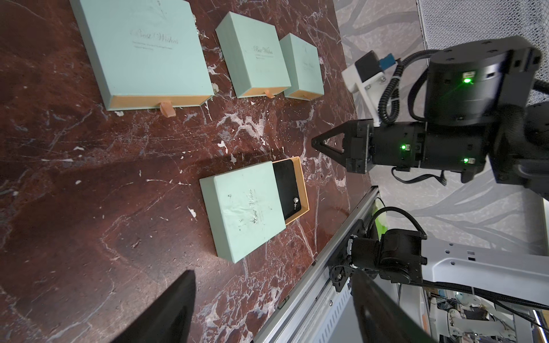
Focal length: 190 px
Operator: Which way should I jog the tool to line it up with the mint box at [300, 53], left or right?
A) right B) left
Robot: A
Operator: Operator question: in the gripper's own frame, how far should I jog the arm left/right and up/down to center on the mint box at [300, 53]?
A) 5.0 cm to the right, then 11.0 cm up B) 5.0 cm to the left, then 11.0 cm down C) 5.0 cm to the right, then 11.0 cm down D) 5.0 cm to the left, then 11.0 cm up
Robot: A
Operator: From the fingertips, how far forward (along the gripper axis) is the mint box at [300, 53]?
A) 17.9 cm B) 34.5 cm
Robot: B
